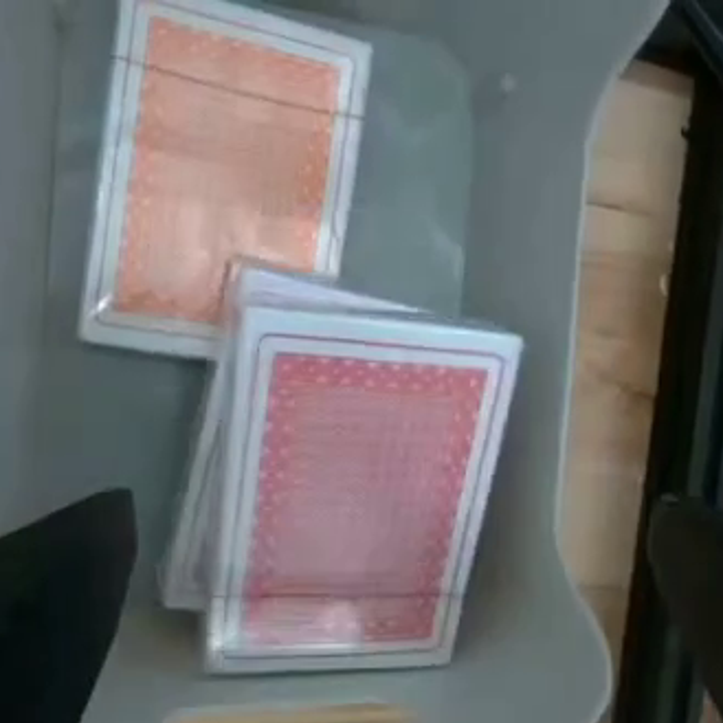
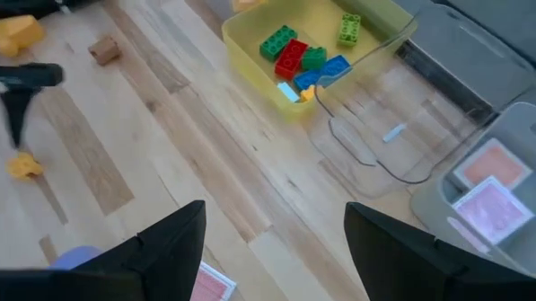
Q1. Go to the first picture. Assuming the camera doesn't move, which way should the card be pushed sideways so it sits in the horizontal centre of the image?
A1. right

